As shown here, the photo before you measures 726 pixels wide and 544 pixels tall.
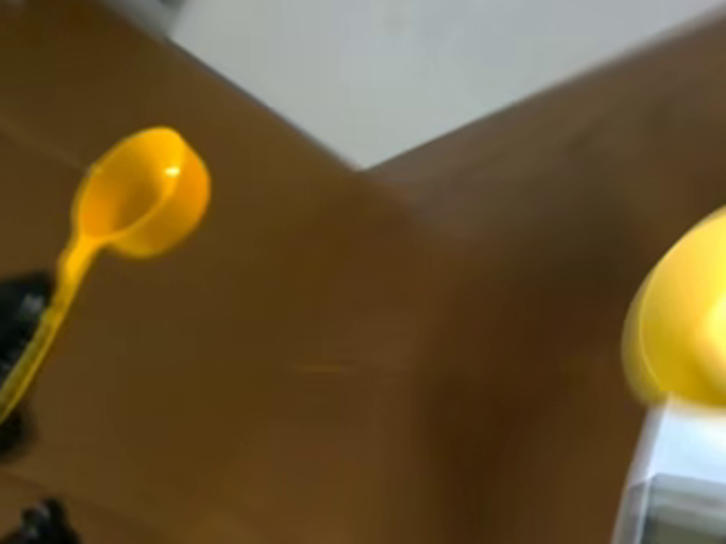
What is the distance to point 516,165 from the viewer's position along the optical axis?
0.758 metres

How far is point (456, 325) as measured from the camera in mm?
702

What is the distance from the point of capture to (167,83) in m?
1.021

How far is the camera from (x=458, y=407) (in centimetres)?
63.1

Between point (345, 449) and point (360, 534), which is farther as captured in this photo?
point (345, 449)

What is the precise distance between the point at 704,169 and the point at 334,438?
0.471m

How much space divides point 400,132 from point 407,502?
0.551m

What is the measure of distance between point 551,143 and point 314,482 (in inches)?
17.20

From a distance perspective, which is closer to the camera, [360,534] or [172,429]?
[360,534]

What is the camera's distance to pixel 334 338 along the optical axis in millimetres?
922

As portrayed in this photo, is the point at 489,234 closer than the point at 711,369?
No

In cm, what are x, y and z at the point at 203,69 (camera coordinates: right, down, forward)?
(-22.7, -28.8, 104.9)

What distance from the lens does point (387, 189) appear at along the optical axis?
103.2cm

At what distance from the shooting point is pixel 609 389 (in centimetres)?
49.5

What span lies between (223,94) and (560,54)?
518 mm

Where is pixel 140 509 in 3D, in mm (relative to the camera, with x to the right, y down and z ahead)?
(-287, 309, 944)

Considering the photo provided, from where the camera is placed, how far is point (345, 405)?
81.2 centimetres

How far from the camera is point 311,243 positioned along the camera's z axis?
43.44 inches

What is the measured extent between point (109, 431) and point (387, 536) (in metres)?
0.464

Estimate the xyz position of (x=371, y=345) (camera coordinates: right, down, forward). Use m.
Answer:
(0.011, 0.085, 0.832)

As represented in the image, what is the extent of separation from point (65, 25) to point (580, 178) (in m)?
0.703

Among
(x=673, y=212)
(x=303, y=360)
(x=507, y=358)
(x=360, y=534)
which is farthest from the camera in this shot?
(x=303, y=360)

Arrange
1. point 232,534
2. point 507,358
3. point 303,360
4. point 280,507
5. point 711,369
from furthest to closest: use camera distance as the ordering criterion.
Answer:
point 303,360 > point 232,534 > point 280,507 > point 507,358 > point 711,369
